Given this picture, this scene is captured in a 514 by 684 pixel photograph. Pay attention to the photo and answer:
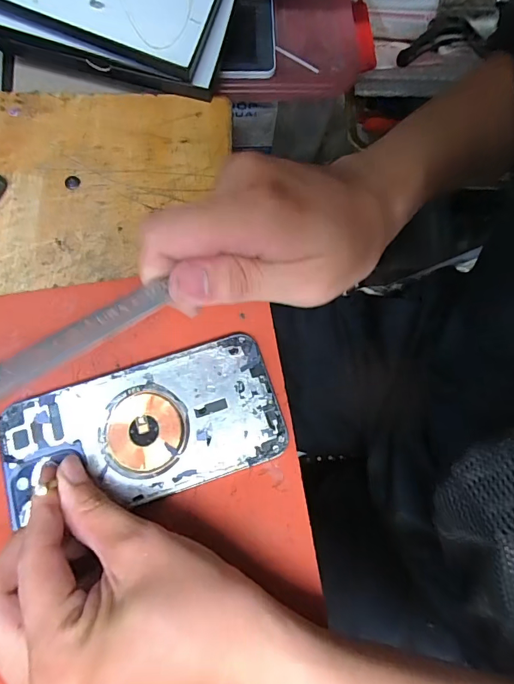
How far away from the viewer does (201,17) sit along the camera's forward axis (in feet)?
0.957

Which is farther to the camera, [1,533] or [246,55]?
[246,55]

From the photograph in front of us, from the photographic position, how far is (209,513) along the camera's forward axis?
9.59 inches

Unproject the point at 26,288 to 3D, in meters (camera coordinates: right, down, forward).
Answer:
(-0.155, -0.037, 0.270)

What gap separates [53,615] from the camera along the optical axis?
165mm

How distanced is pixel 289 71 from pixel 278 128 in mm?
61

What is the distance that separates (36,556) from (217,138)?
28.6 centimetres

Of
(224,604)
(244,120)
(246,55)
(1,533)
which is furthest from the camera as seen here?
(244,120)

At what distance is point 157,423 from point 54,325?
0.095 m

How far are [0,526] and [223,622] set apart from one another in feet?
0.444

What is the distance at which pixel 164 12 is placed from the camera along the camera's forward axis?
0.955 ft

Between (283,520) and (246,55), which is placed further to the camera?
(246,55)

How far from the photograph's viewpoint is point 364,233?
0.631 ft

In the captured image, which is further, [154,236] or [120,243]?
[120,243]

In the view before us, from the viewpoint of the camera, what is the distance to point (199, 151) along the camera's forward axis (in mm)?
302

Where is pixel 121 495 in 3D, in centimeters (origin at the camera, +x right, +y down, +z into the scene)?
(-7.6, 8.4, 23.5)

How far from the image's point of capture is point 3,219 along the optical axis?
28.0 cm

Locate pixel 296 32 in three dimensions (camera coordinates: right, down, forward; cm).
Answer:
(3.8, -29.6, 37.0)

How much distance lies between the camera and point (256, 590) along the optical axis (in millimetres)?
201

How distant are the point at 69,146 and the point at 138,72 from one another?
7.7 centimetres

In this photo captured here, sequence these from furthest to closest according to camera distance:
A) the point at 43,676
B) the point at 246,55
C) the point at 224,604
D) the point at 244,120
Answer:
the point at 244,120 → the point at 246,55 → the point at 224,604 → the point at 43,676

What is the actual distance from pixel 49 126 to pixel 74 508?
0.888ft

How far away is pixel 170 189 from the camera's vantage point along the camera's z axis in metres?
0.292
